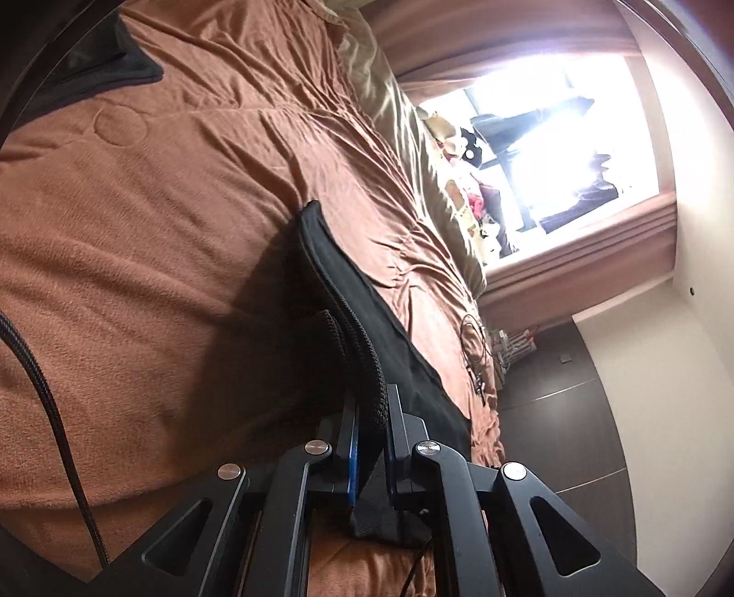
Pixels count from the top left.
the bed seen at [152, 239] camera distance: 0.142 m
the point at [317, 503] camera distance: 0.063 m
the point at [570, 334] camera distance: 1.775 m
the point at [275, 543] camera distance: 0.042 m
the point at [573, 497] camera distance: 1.074 m
the point at [330, 212] camera distance: 0.398 m
true distance the bed seen at [152, 239] to the point at [570, 334]: 2.366 m
the point at [413, 284] camera depth: 0.619 m
